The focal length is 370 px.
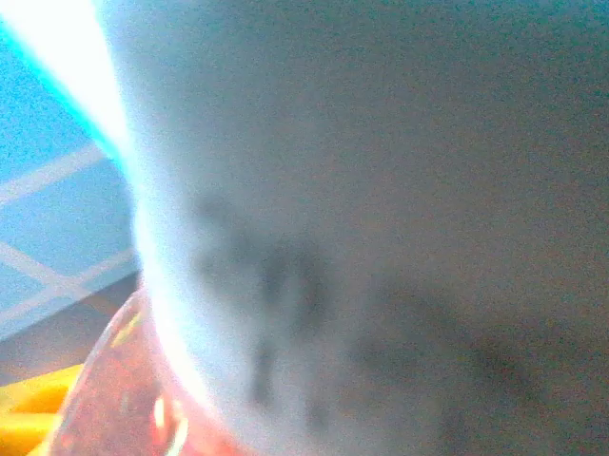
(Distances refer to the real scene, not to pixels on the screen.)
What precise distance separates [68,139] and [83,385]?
0.049 meters

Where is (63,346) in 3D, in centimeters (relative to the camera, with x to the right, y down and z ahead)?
(-8.3, 4.1, 12.5)

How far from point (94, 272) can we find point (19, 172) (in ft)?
0.132

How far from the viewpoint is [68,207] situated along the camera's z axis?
8.5cm

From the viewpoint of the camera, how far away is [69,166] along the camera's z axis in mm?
78

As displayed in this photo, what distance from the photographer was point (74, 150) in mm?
76

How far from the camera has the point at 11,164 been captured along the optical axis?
0.237 ft

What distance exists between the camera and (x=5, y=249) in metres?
0.086

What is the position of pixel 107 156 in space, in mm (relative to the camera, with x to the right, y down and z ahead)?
(-43, -16, 80)

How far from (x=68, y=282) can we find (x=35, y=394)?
45 millimetres

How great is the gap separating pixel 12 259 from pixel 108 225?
2.3cm

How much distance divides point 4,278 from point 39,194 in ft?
0.097

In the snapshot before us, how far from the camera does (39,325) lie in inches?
4.41

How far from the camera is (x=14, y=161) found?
72 mm

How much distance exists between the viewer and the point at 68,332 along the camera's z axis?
4.78 inches

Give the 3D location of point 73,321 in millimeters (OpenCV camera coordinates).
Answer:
(-74, 30, 118)

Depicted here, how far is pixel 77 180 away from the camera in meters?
0.081

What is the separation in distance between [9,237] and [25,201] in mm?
12
